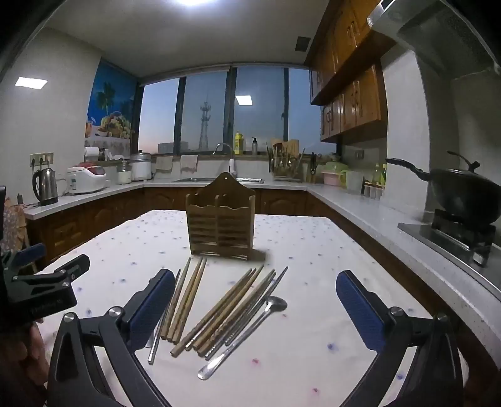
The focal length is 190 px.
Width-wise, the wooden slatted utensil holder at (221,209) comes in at 149mm.
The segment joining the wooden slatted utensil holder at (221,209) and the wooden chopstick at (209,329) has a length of 242mm.
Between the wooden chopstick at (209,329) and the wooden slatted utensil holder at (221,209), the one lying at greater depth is the wooden slatted utensil holder.
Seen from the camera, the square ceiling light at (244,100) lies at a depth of 1980mm.
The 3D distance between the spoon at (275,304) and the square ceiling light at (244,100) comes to 2263mm.
